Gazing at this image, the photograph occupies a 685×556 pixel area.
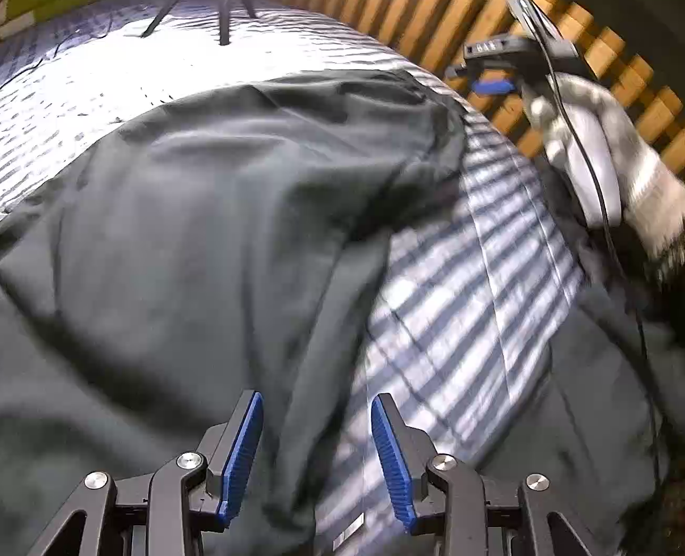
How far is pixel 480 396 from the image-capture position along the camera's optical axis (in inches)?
7.43

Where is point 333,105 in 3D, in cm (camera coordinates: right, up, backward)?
(-0.5, 16.2, -27.3)

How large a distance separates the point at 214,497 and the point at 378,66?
0.52 metres

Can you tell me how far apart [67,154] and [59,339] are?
0.557ft

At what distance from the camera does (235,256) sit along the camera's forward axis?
180 millimetres

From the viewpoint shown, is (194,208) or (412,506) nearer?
(412,506)

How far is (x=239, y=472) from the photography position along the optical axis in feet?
0.24

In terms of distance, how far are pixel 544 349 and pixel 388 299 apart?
0.495ft

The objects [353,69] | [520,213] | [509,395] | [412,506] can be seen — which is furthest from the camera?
[353,69]

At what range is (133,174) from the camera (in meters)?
0.19

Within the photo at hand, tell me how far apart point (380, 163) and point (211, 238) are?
0.14 m

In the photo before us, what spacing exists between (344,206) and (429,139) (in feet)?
0.53

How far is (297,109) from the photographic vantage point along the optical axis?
0.862ft

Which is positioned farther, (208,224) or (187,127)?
(187,127)

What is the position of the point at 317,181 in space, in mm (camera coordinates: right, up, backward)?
(-16, 64, -206)

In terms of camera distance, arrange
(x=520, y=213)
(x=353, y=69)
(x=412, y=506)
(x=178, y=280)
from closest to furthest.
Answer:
(x=412, y=506), (x=178, y=280), (x=520, y=213), (x=353, y=69)

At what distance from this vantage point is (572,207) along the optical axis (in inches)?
13.83

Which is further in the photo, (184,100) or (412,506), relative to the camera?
(184,100)

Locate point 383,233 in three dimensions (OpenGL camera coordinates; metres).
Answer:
(0.029, 0.032, -0.228)

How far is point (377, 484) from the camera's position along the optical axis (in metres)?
0.14

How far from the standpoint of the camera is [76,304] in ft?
0.45

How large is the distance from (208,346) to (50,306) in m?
0.10

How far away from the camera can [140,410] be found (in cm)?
12.4
